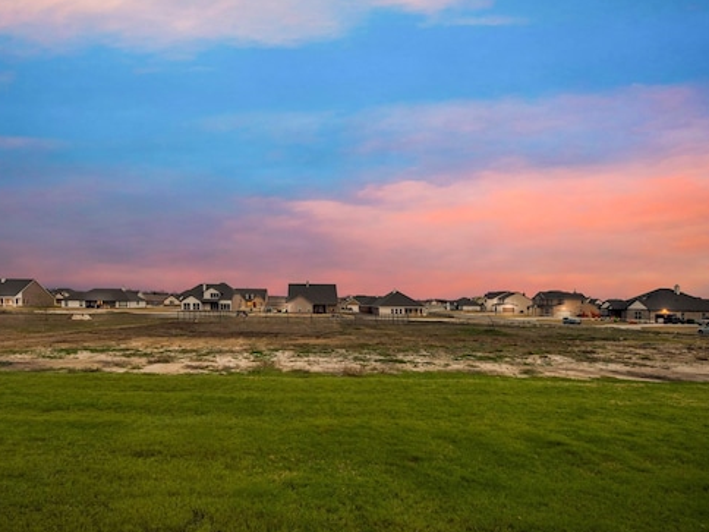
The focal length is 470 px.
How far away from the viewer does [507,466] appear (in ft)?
32.3

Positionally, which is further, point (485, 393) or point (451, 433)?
point (485, 393)

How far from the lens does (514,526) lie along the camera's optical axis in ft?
24.3

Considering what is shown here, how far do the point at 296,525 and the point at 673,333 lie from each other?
271 feet

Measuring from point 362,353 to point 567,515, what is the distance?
27.3 m

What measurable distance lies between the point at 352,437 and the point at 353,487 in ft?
8.87

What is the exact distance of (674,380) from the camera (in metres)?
26.6

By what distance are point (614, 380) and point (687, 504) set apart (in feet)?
57.6

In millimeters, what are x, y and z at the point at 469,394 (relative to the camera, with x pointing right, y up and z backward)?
(3868, -4458, -16538)

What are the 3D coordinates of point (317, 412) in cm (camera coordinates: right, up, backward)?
(-109, -421, -1333)

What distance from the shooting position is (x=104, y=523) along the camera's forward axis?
672cm

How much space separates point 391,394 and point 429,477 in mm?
7097

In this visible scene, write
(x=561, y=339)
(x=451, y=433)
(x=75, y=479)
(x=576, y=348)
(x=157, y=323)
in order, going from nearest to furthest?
1. (x=75, y=479)
2. (x=451, y=433)
3. (x=576, y=348)
4. (x=561, y=339)
5. (x=157, y=323)

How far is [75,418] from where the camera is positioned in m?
11.8

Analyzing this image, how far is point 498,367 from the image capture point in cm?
2935

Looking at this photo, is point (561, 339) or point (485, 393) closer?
point (485, 393)

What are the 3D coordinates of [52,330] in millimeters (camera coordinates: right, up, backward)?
(-35018, -7569, -51553)

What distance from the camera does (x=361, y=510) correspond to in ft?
25.1

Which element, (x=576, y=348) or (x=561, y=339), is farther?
(x=561, y=339)

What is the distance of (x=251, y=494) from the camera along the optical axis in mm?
7959

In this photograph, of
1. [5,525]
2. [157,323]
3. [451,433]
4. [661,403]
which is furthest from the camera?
[157,323]

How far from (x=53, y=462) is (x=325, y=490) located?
5497 millimetres

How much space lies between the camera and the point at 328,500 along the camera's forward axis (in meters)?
7.90
